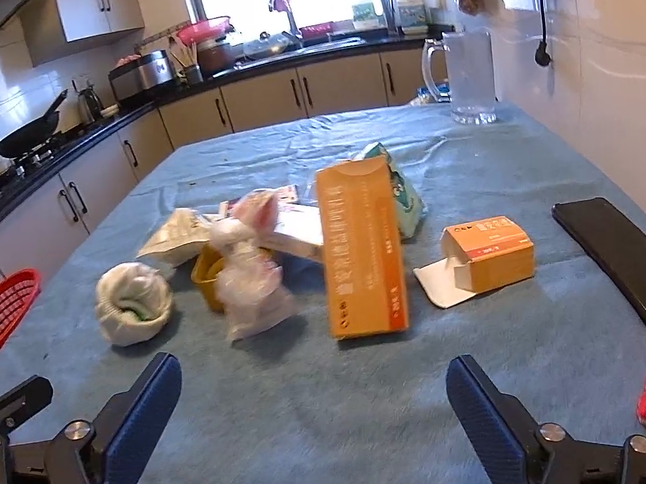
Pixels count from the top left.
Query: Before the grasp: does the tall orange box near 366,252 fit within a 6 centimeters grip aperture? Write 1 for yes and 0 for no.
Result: 1
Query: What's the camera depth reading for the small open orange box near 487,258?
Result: about 21.7 centimeters
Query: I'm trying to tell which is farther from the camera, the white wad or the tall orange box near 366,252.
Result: the white wad
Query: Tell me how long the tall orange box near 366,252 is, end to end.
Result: about 10.7 centimeters
